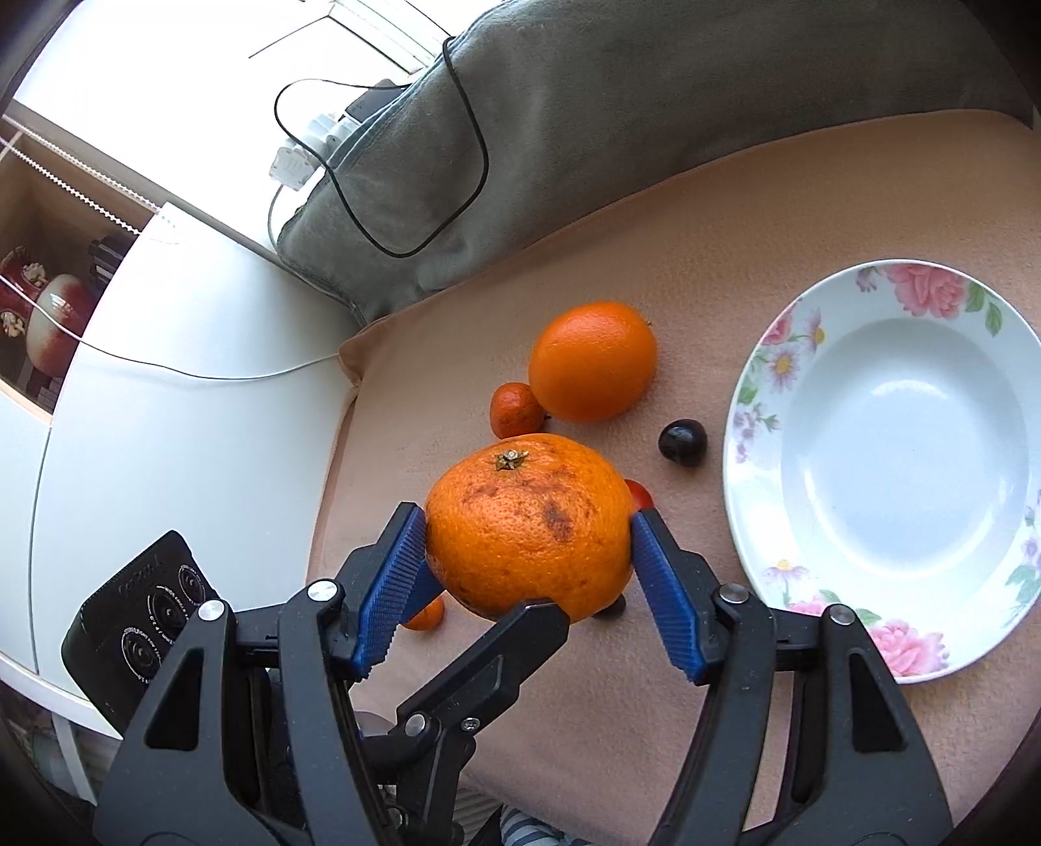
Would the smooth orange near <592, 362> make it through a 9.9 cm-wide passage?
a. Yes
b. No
a

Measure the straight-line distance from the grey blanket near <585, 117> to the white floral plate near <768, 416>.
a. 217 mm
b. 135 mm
a

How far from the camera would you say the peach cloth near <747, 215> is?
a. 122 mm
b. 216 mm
b

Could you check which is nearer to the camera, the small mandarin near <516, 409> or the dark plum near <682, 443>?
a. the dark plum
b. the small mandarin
a

